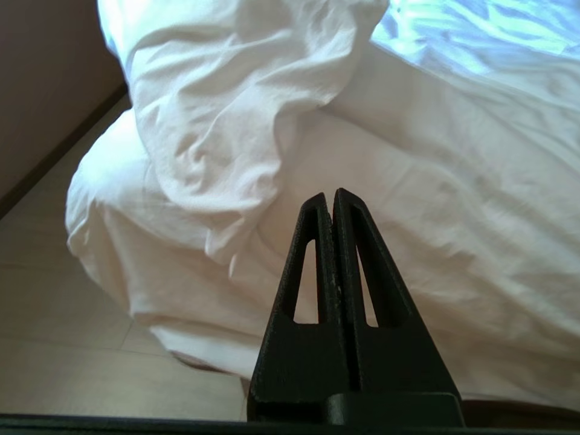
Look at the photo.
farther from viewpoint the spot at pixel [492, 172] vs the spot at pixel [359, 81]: spot at pixel [359, 81]
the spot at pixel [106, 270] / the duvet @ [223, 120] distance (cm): 30.2
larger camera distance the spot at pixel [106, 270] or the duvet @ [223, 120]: spot at pixel [106, 270]
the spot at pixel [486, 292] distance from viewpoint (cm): 35.6
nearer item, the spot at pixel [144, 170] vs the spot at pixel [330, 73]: spot at pixel [330, 73]
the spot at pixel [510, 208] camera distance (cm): 34.6
